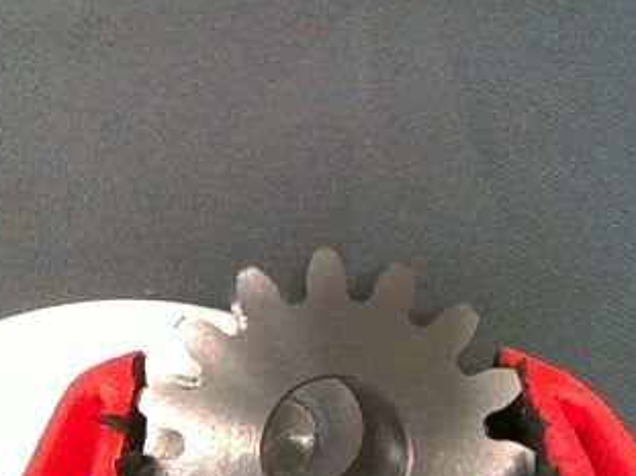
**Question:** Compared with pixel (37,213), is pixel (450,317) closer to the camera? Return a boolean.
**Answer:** true

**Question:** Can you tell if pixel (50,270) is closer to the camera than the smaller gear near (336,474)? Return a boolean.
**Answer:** false

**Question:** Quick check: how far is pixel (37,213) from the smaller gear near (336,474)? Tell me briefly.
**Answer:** The direct distance between pixel (37,213) and the smaller gear near (336,474) works out to 7.9 centimeters.

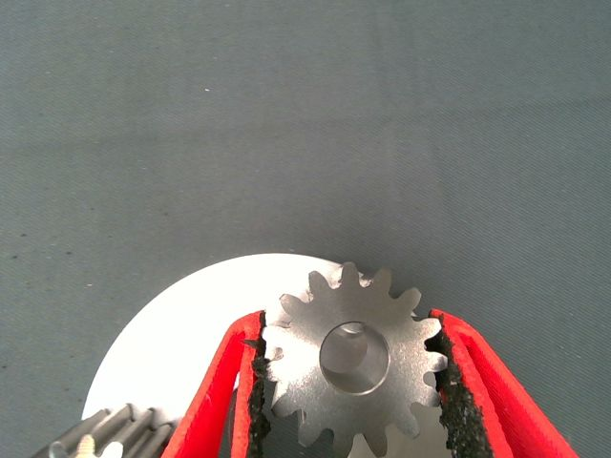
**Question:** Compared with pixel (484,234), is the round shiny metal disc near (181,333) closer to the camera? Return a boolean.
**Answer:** true

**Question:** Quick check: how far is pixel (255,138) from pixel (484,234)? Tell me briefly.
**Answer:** The direct distance between pixel (255,138) and pixel (484,234) works out to 10.3 centimeters.

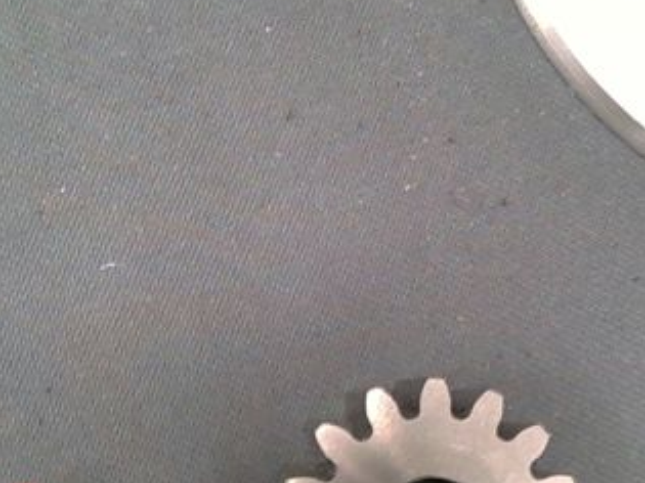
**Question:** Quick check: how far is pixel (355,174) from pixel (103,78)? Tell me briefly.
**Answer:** The direct distance between pixel (355,174) and pixel (103,78) works out to 4.4 centimeters.

